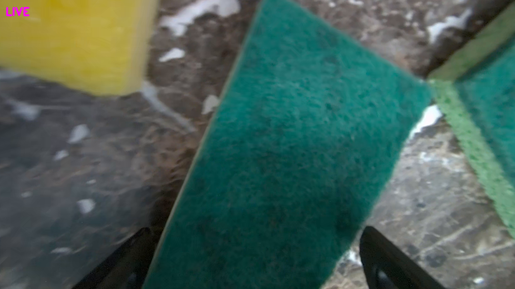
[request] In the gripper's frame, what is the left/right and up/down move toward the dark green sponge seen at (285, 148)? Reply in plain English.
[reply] The offset is 1.3 centimetres right and 4.0 centimetres up.
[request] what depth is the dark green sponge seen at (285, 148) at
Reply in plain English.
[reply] Roughly 8.4 centimetres.
